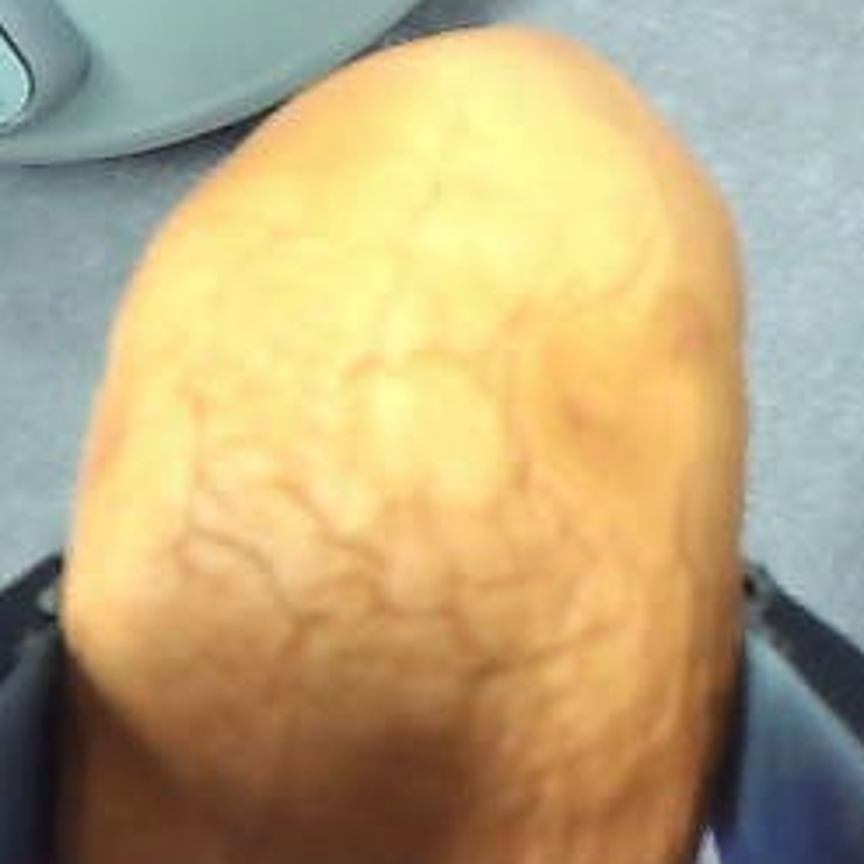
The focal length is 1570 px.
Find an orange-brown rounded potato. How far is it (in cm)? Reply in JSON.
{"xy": [404, 571], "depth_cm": 9.4}
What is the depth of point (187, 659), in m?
0.097
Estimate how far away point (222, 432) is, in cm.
9.9
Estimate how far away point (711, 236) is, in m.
0.117
